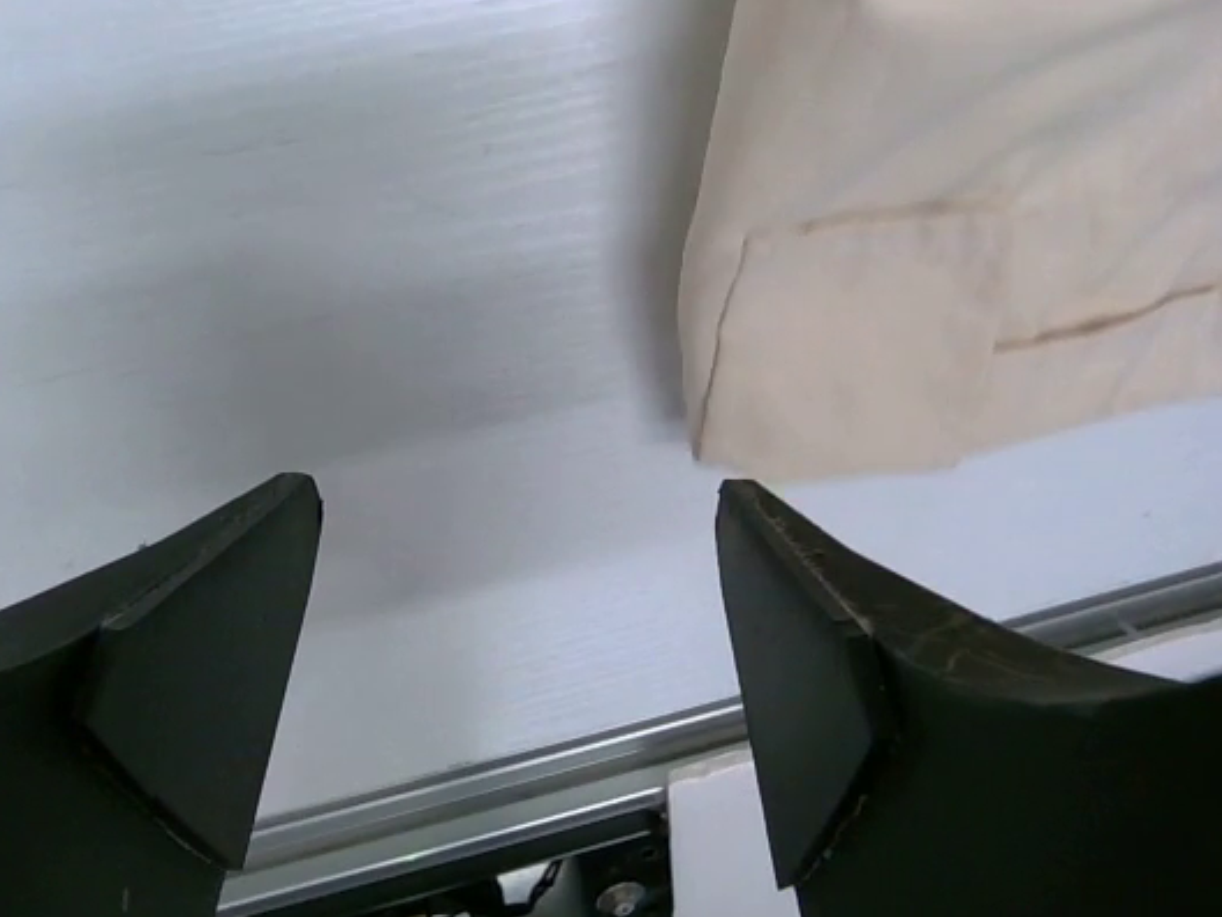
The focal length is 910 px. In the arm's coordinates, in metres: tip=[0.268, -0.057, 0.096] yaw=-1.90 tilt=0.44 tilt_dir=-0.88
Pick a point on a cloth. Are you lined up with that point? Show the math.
Cloth: at (1003, 211)
Spot straight below the gripper: (441, 294)
Gap right in the picture ≈ 0.143 m
Gap up in the picture ≈ 0.015 m
Picture right, in the arm's axes = (cos(yaw), sin(yaw)) = (cos(-1.90), sin(-1.90)) = (-0.323, -0.946)
Picture up, in the arm's axes = (-sin(yaw), cos(yaw)) = (0.946, -0.323)
Move = gap right * picture right + gap up * picture up = 0.143 * (-0.323, -0.946) + 0.015 * (0.946, -0.323) = (-0.032, -0.140) m
Goal = tip + move = (0.268, -0.057) + (-0.032, -0.140) = (0.236, -0.197) m
Length of the move = sqrt((-0.032)^2 + (-0.140)^2) = 0.144 m
Lined up (within 0.02 m)? 0.144 >= 0.02, so no
